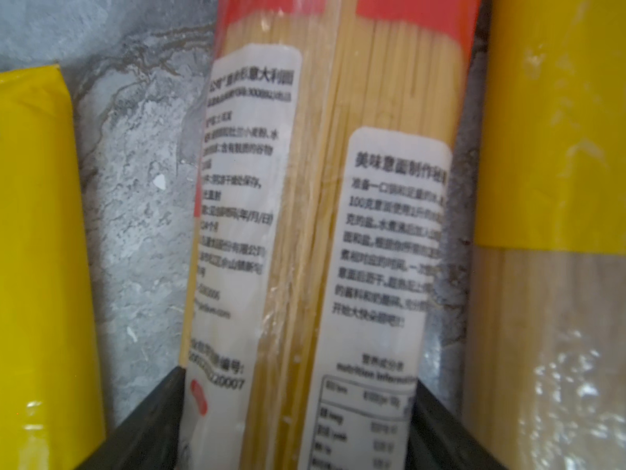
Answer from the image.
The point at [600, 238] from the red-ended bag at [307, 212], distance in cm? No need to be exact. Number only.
8
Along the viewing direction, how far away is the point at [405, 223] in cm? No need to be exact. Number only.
7
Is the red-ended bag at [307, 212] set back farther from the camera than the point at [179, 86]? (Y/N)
N.
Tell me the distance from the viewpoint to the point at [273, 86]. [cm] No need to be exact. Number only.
7
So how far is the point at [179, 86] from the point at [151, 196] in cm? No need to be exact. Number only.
4
